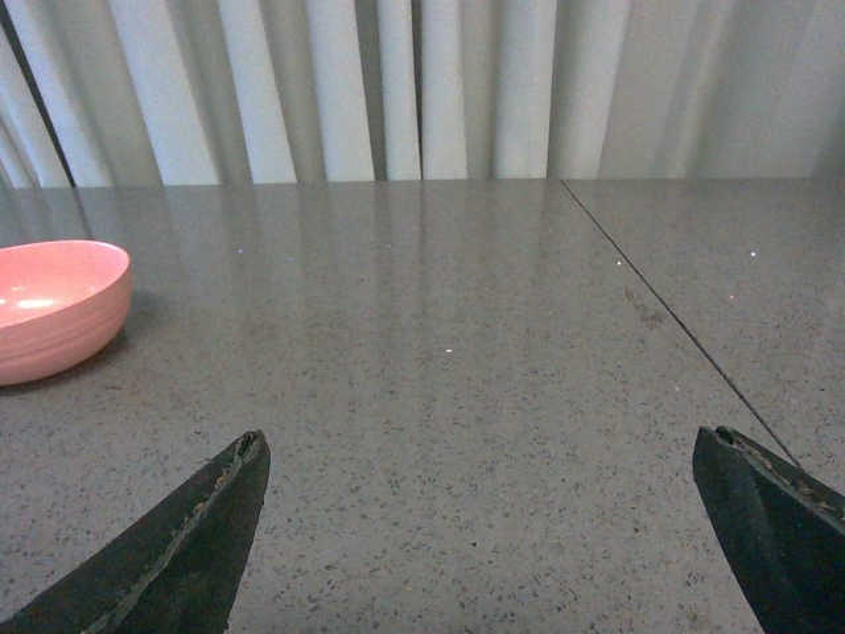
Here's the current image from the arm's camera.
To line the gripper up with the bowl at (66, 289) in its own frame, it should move 0.27 meters to the left and 0.10 meters down.
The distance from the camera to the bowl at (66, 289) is 0.38 meters.
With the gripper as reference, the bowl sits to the left.
